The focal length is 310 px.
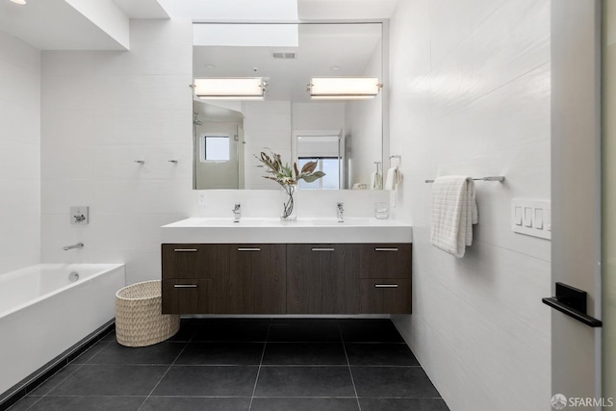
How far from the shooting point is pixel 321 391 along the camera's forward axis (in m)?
1.69

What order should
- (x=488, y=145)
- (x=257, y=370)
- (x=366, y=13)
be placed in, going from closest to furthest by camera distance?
(x=488, y=145) → (x=257, y=370) → (x=366, y=13)

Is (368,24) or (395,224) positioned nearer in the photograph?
(395,224)

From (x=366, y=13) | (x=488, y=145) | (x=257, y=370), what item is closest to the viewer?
(x=488, y=145)

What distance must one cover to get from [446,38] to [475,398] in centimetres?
162

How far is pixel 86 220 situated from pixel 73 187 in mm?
298

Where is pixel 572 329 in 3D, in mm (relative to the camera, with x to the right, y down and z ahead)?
(619, 291, 734)

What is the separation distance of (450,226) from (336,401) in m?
1.07

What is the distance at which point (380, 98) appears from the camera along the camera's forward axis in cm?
257

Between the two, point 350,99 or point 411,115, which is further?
point 350,99

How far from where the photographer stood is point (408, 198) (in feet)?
7.00

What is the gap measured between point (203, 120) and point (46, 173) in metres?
1.36

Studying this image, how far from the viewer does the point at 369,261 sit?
2033mm

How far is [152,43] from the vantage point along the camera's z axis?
2.57 metres

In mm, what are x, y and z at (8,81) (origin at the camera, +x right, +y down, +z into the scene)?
(-2207, -914, 2309)

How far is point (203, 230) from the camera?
204cm

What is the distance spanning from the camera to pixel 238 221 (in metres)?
2.50

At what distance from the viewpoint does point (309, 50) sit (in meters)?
2.58

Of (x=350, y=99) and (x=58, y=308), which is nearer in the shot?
(x=58, y=308)

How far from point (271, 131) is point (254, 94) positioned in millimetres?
325

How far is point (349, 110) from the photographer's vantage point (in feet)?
8.52

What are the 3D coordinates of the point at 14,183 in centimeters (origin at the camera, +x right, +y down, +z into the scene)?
(-222, -17, 238)

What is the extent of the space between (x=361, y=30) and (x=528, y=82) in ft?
6.35
